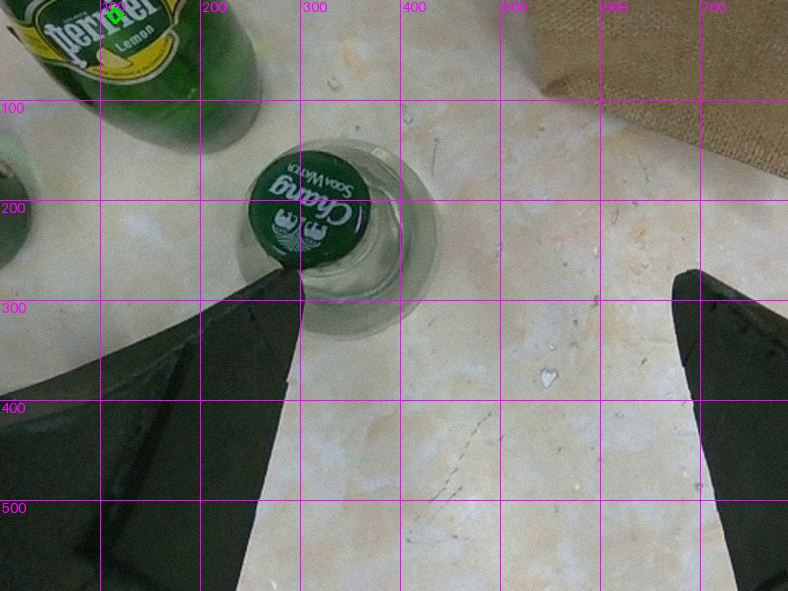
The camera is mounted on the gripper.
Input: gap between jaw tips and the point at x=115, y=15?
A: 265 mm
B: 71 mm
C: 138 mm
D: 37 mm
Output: C
